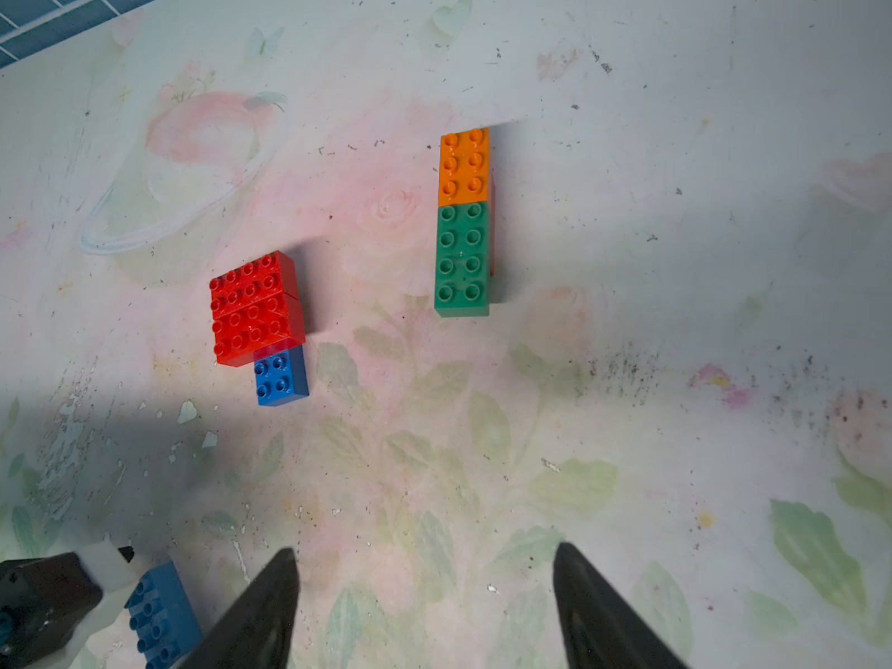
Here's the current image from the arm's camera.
Q: Tell me if the dark blue brick at [281, 377] is up or down from the green brick at [459, 260] in this photo.
[A] up
[B] down
A: [B] down
Q: With fingertips that can travel 0.31 metres in a straight line, would the gripper fail to reach the orange brick at [465, 165]?
[A] Yes
[B] No
A: [B] No
Q: Right or left — which way should the gripper go to line up with the green brick at [459, 260]?
[A] right
[B] left
A: [A] right
Q: Going sideways, which direction moves the gripper away from the dark blue brick at [281, 377]: right or left?
[A] right
[B] left
A: [A] right
